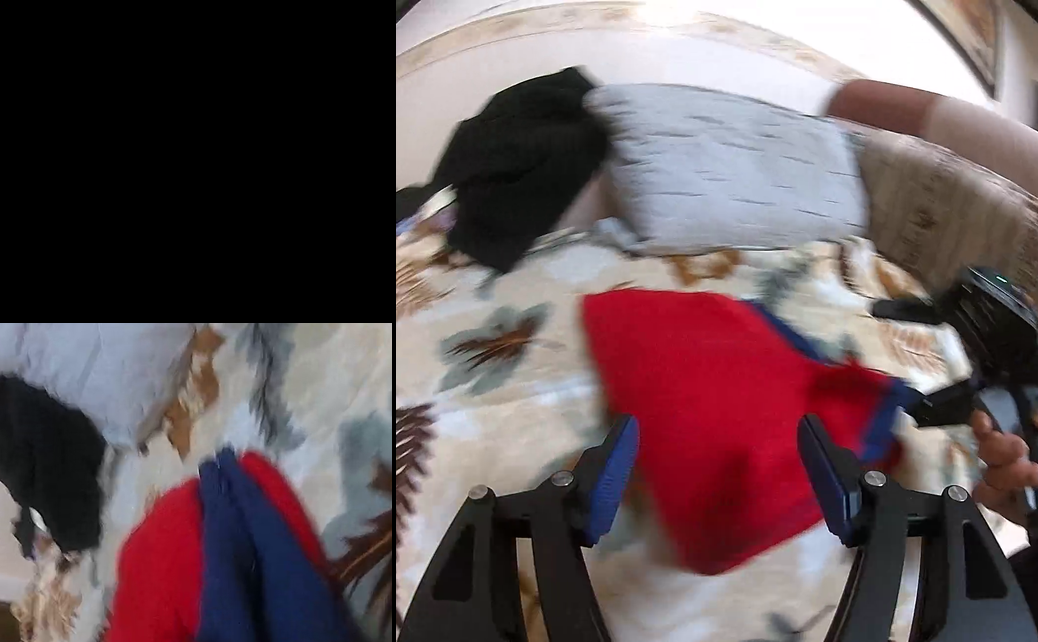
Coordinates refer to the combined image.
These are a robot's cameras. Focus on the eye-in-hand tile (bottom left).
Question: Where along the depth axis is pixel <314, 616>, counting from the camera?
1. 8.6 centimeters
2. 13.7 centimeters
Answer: 2.

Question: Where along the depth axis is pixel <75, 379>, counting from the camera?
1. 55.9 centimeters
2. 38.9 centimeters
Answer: 2.

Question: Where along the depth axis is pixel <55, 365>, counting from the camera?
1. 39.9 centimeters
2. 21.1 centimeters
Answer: 1.

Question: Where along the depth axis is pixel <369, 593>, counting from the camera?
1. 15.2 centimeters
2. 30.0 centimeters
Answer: 1.

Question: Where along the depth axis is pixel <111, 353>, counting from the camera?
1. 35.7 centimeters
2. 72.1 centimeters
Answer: 1.

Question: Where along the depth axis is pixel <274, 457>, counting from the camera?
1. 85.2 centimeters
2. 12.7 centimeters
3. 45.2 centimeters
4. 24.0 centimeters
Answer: 4.

